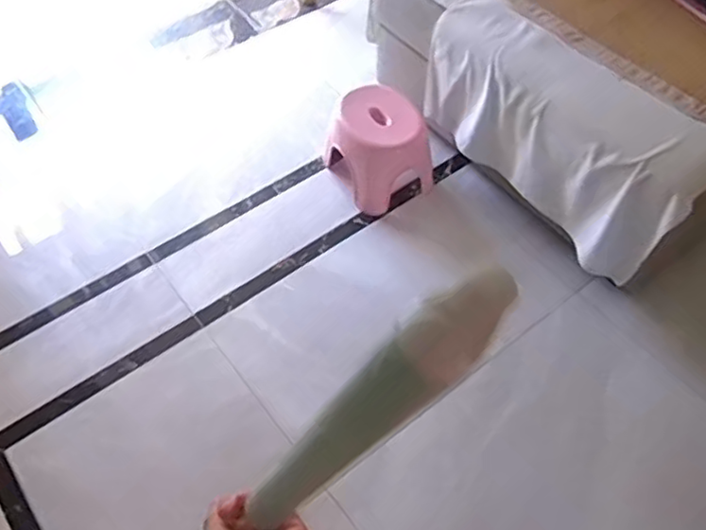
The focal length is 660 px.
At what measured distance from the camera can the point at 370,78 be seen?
2.145 metres

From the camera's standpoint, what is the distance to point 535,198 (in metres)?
1.664

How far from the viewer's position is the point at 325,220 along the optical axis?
1.781 m

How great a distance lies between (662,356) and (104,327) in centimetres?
128.0

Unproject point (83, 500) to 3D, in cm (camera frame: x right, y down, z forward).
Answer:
(-54.7, 47.7, 133.0)

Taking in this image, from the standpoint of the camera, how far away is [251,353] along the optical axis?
4.974ft

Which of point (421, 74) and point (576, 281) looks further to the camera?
point (421, 74)

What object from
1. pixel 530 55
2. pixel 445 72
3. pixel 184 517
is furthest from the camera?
pixel 445 72

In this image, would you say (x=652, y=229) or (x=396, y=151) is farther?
(x=396, y=151)

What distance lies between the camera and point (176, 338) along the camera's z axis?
1.564 m

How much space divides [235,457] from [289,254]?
1.810 ft

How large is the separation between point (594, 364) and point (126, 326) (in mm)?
1093

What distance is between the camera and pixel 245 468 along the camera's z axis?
1405 mm

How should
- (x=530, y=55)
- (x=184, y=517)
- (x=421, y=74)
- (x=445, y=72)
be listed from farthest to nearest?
(x=421, y=74) → (x=445, y=72) → (x=530, y=55) → (x=184, y=517)

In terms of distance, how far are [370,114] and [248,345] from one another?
67.7 cm

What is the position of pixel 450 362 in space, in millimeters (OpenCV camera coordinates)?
(39, 39, 261)

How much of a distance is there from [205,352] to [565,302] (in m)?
0.851

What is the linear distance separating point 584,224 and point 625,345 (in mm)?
298

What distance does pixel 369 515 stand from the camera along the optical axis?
131.2cm

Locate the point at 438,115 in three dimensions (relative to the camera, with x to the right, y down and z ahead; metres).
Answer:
(0.233, -0.408, 1.795)

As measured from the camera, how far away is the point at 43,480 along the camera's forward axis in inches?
53.12

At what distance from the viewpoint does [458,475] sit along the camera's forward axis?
1.400 m

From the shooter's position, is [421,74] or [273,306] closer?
[273,306]
